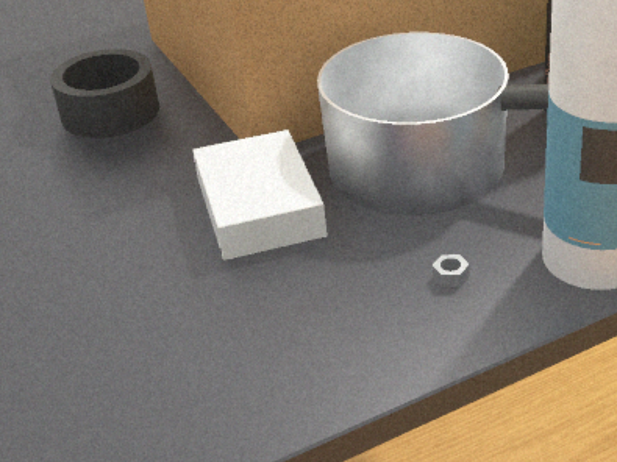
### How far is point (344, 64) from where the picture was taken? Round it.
It's about 99cm away.

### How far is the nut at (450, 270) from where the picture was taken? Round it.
It's about 86cm away.

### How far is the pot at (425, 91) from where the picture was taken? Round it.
It's about 103cm away.

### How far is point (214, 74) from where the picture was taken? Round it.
It's about 106cm away.

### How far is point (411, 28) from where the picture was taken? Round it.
It's about 103cm away.

